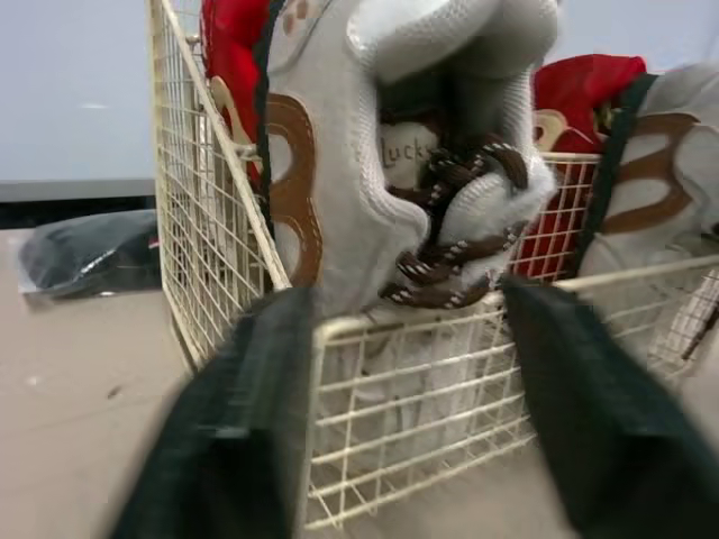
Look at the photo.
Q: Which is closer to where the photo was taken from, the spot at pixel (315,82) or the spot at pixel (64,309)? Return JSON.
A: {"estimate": "spot at pixel (315,82)"}
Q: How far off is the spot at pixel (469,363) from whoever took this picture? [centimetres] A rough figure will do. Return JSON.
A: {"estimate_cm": 17}
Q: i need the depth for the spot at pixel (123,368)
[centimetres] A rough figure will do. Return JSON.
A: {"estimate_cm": 25}
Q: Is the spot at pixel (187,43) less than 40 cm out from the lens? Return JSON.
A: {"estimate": true}
